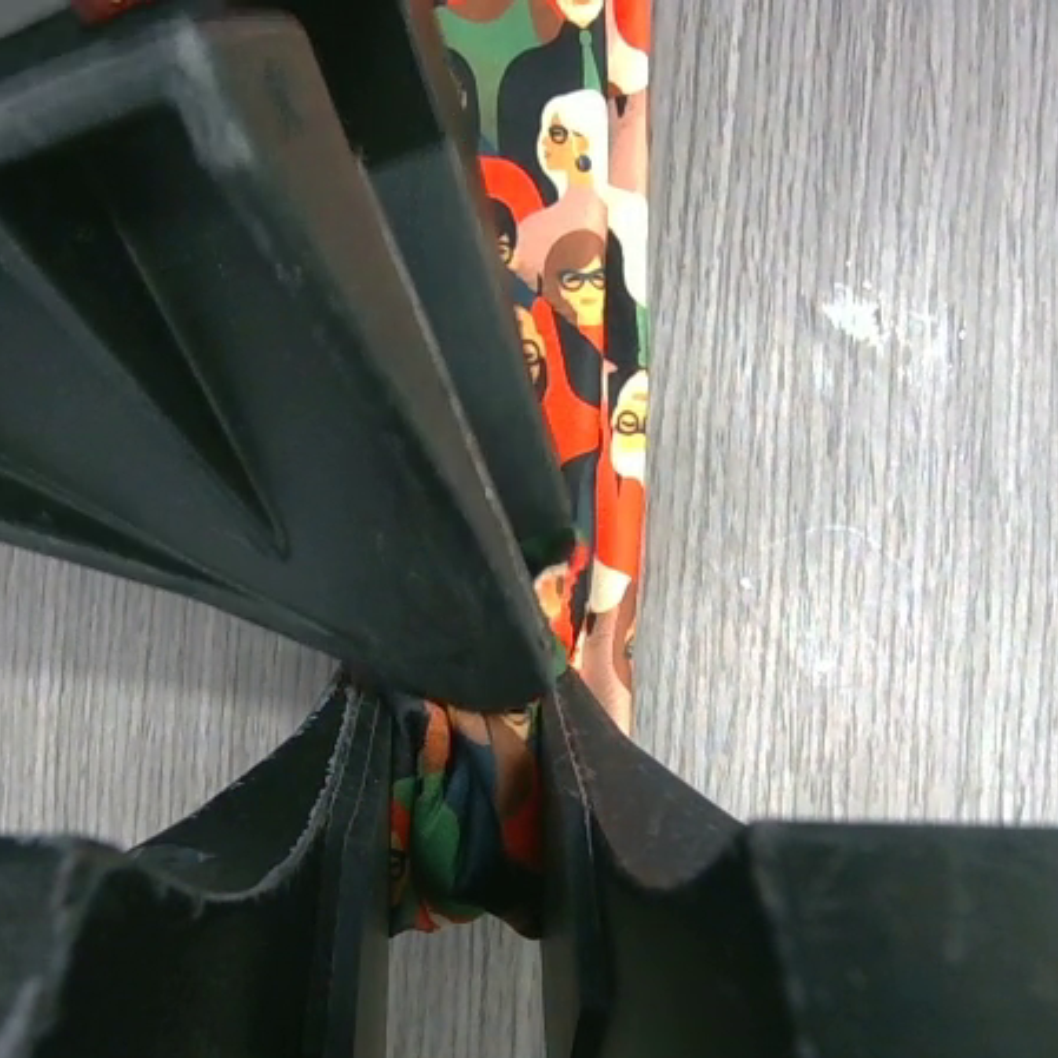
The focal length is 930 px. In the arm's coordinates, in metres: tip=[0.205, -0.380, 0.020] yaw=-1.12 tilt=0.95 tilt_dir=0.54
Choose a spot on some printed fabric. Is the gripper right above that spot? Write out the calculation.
Printed fabric: pixel (550, 71)
Where the gripper would land: (466, 683)
Gap right in the image ≈ 0.015 m
Gap up in the image ≈ 0.089 m
Image right, in the arm's axes = (cos(yaw), sin(yaw)) = (cos(-1.12), sin(-1.12)) = (0.436, -0.900)
Image up, in the arm's axes = (-sin(yaw), cos(yaw)) = (0.900, 0.436)
Move = gap right · image right + gap up · image up = 0.015 · (0.436, -0.900) + 0.089 · (0.900, 0.436) = (0.087, 0.025) m
Target = tip + move = (0.205, -0.380) + (0.087, 0.025) = (0.292, -0.355) m
Distance to move = √(0.087² + 0.025²) = 0.091 m
Lined up (within 0.02 m)? 0.091 ≥ 0.02, so no
